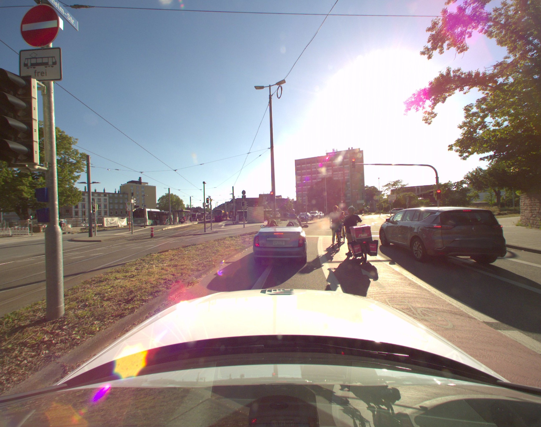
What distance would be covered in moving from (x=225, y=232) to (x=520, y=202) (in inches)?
963

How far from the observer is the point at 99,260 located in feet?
25.8

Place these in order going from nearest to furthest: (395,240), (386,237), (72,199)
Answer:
(395,240)
(386,237)
(72,199)

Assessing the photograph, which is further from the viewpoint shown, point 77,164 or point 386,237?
point 77,164

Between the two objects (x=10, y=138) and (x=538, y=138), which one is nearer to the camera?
(x=10, y=138)

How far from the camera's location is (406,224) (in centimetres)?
698

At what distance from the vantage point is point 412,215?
6.76 m

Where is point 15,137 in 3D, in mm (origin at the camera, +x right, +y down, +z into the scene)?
(-3470, -986, 2712)

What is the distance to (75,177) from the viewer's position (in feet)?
132

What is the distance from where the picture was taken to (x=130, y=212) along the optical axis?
2063cm

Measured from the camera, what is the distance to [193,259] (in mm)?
6421

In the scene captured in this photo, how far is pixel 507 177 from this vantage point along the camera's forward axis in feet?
42.5

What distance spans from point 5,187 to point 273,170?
152ft

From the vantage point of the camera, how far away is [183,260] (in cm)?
629

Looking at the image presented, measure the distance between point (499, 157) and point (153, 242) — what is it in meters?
22.0

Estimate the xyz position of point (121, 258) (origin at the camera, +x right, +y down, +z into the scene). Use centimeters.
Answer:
(-620, 183, 820)

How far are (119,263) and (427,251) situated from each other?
32.2 feet

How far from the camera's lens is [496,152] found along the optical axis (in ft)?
40.6

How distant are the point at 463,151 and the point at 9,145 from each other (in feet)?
54.6

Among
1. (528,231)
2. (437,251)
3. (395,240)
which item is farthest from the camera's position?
(528,231)

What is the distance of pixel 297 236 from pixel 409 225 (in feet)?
12.6

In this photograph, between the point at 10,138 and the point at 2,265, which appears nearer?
the point at 10,138

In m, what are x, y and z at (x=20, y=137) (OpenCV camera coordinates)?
(-3.17, -0.92, 2.52)
